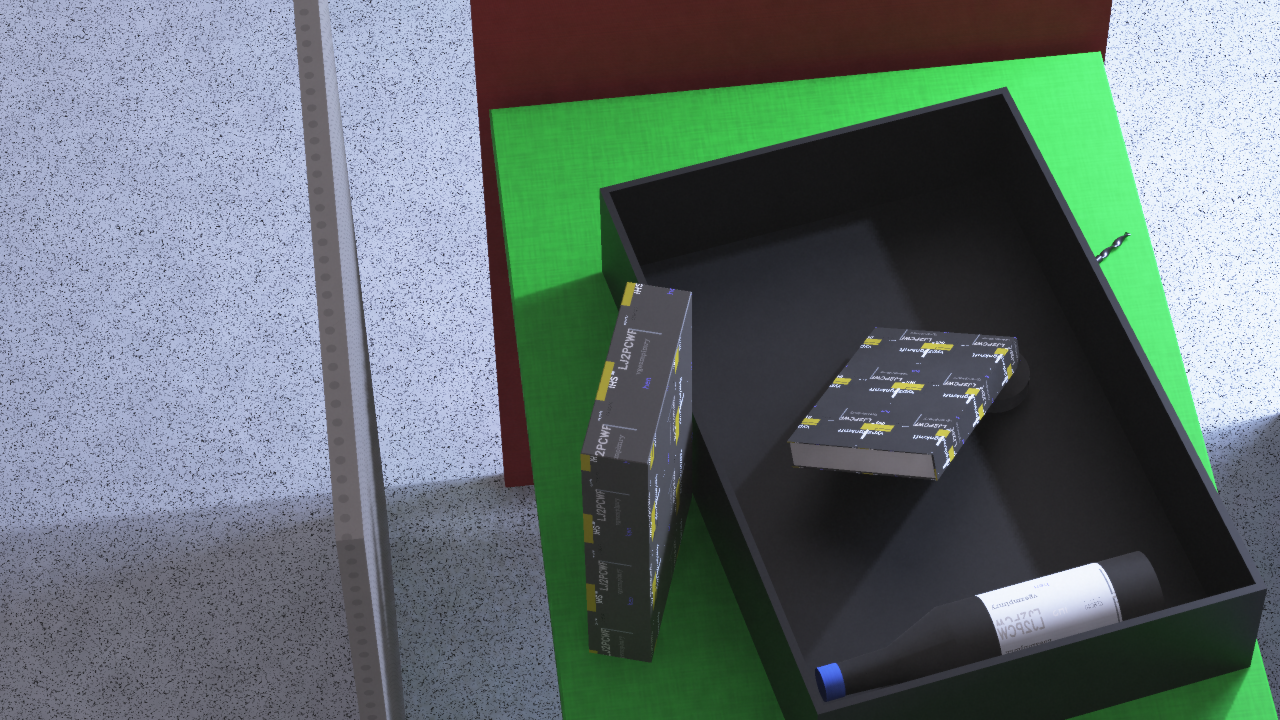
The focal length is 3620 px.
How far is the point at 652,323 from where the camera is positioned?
9.855 feet

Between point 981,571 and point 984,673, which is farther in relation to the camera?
point 981,571

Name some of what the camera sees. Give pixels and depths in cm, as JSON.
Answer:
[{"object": "bottle", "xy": [1003, 624], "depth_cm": 307.1}]

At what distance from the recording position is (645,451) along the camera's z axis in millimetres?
2922

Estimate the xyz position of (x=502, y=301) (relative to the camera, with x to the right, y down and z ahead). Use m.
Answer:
(-0.145, -0.062, 3.806)

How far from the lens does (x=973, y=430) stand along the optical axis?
329.1cm

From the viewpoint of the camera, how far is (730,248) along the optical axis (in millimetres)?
3428

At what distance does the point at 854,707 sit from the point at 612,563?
23.8 cm

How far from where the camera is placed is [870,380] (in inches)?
127.98

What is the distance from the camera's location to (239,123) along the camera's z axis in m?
4.409

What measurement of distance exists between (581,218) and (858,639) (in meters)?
0.545

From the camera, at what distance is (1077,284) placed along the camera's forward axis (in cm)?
331.2

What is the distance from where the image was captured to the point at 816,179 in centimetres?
339.9

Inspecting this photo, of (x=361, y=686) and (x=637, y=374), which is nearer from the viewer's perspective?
(x=361, y=686)

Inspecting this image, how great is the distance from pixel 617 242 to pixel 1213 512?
1.965 ft

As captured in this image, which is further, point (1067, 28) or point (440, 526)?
point (440, 526)

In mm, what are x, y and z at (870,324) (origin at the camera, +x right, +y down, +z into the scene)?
(215, -33, 3369)

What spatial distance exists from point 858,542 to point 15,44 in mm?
1698
